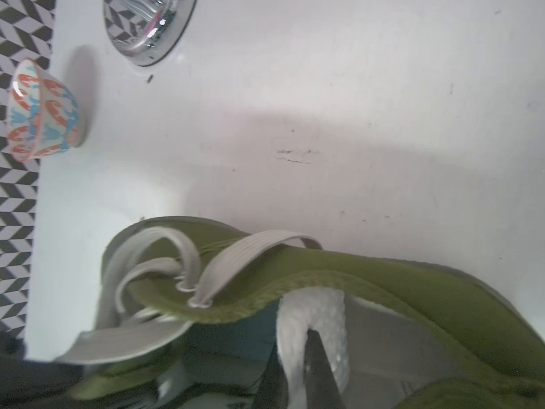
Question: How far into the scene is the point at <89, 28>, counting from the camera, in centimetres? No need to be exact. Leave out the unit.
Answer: 35

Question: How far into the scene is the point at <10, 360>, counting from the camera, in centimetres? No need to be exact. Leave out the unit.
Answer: 8

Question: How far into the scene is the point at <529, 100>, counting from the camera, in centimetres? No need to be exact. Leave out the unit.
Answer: 12

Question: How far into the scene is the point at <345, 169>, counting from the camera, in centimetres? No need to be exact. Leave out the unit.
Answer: 16

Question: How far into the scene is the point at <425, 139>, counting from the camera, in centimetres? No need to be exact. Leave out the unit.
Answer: 14

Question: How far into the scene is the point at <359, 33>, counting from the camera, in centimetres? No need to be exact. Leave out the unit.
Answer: 16

